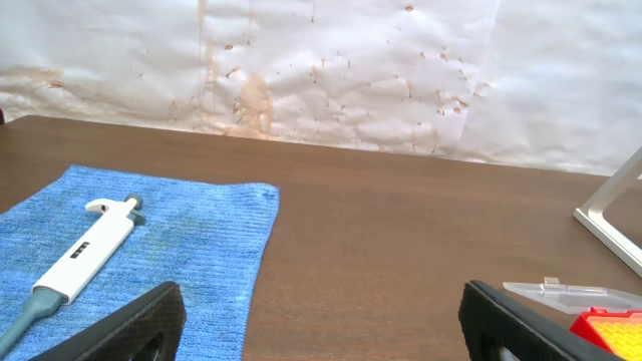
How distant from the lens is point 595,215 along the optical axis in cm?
47.2

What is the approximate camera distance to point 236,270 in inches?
13.00

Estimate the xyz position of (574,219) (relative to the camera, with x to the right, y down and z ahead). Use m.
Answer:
(0.396, 0.057, 0.492)

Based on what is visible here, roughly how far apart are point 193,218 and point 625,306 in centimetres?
48.0

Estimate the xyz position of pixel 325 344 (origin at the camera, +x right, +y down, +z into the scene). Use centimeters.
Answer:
(0.9, 13.7, 27.2)

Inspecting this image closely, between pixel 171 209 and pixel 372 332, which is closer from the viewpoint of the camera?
pixel 372 332

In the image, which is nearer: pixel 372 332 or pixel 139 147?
pixel 372 332

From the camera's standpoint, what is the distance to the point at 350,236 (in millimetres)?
402

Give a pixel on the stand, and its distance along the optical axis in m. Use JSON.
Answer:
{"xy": [602, 226], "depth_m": 0.454}

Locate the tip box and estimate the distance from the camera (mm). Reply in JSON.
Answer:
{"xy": [607, 323], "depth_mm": 248}

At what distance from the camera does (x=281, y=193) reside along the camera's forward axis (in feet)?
1.540

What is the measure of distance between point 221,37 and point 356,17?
0.230 meters

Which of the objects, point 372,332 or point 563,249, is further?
point 563,249

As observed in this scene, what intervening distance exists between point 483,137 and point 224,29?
1.681 ft

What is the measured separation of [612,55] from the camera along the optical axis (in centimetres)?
55.6

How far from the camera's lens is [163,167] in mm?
493

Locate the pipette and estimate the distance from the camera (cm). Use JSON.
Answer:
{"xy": [86, 258], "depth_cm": 29.7}

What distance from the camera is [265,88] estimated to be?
1.934 feet

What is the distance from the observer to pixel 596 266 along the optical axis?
0.398 meters

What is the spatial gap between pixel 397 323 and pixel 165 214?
0.290 m
